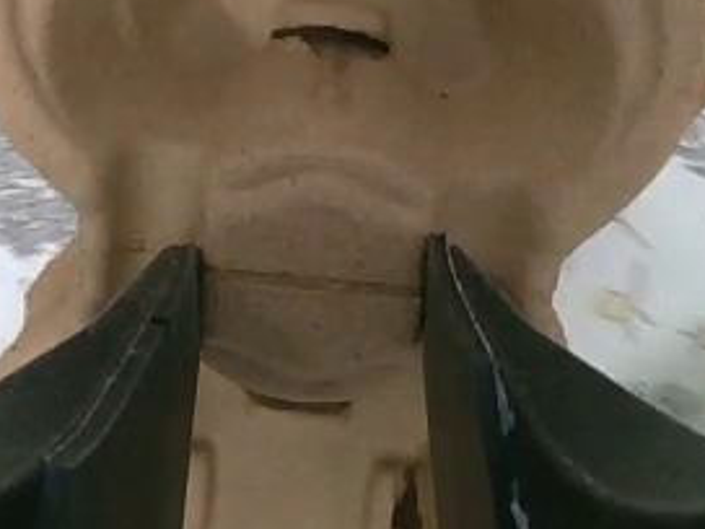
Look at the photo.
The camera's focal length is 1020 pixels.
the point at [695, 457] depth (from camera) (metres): 0.078
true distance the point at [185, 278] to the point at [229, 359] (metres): 0.030
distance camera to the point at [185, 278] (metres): 0.128
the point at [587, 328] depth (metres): 0.286
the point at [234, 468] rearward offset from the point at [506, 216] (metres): 0.040
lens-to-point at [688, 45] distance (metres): 0.141
